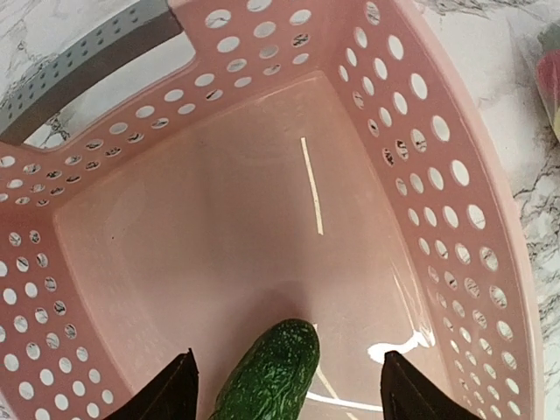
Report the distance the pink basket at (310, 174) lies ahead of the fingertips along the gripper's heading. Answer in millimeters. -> ~81 millimeters
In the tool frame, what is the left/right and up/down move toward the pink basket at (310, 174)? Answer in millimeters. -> 11 millimeters to the right, 44 millimeters up
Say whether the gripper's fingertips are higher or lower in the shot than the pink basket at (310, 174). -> lower
